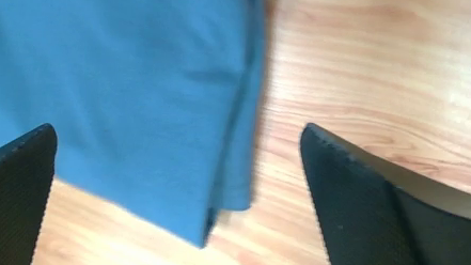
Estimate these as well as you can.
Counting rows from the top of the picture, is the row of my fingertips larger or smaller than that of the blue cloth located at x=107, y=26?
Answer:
Larger.
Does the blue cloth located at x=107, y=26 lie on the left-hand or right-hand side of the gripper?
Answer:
Left.
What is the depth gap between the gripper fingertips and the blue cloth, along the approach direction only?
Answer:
11.5 cm.
